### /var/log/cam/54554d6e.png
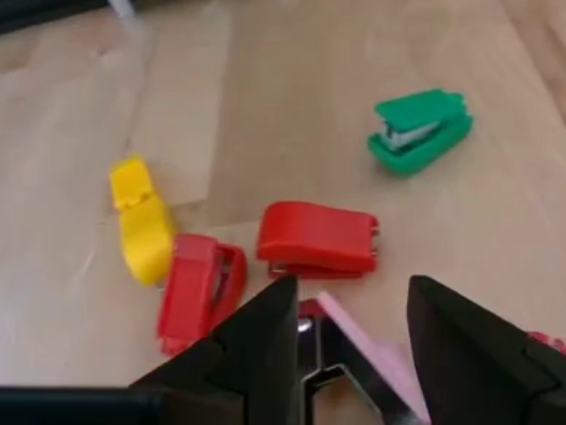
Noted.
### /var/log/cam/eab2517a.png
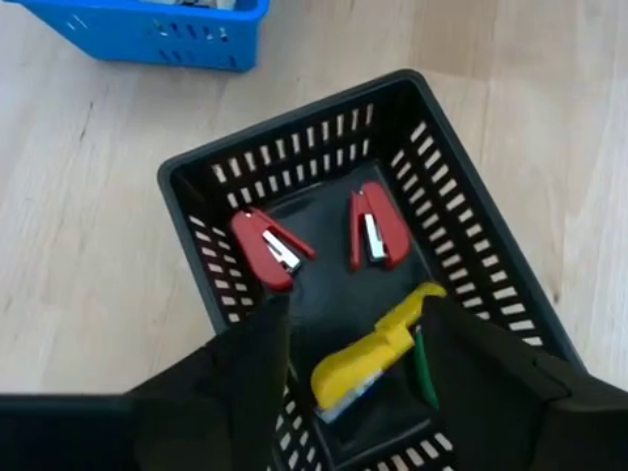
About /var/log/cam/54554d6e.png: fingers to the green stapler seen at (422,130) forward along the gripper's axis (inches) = 2.9
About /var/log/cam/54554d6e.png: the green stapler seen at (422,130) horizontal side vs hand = right
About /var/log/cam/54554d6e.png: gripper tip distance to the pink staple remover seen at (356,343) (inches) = 1.2
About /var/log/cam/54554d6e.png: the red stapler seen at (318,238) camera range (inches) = 5.9
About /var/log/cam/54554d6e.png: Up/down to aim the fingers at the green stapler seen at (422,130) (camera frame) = up
